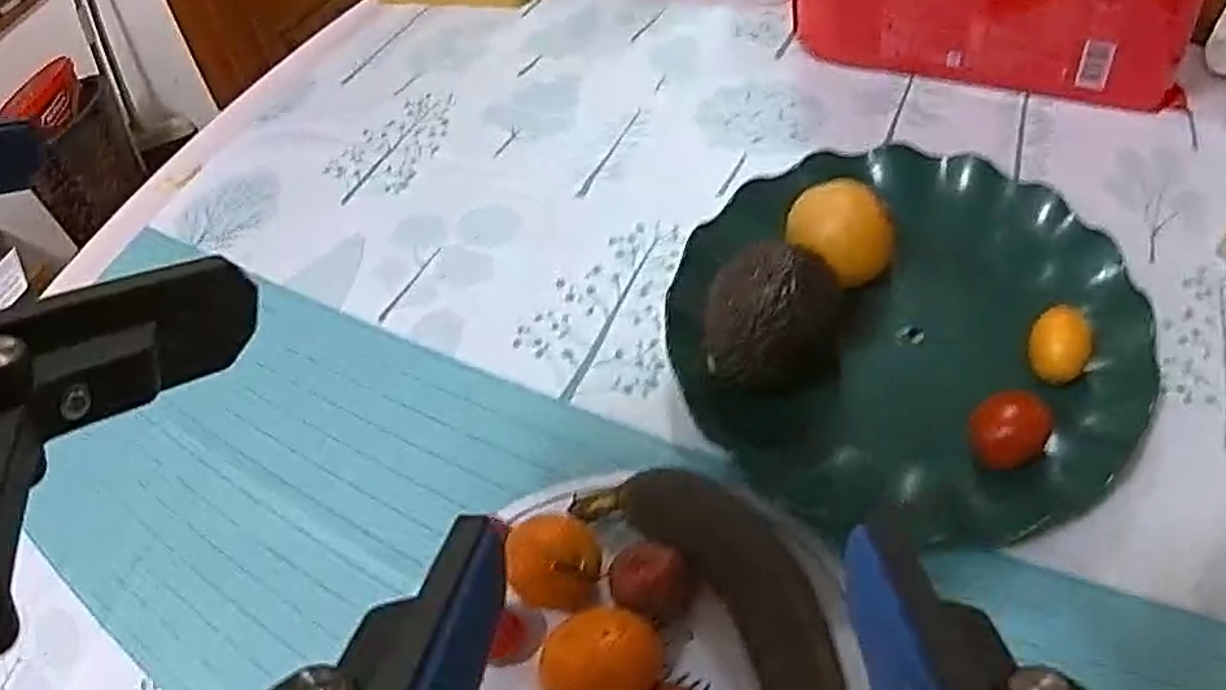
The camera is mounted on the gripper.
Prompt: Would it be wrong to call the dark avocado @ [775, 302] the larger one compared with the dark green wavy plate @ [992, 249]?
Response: yes

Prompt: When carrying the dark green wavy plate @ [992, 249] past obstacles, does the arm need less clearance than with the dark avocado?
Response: no

